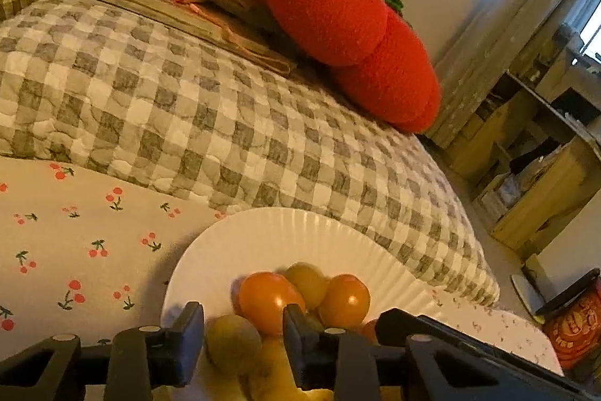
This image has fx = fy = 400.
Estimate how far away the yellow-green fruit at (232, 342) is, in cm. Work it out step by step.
Actual size ≈ 3.0 cm
Endpoints: (232, 313), (232, 377)
Size in the image = 377 − 313 = 64 px
Depth = focal length × actual size ÷ size in the image = 400 × 3.0 ÷ 64 = 18.8 cm
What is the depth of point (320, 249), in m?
0.26
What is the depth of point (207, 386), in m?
0.16
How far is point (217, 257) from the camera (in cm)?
20.8
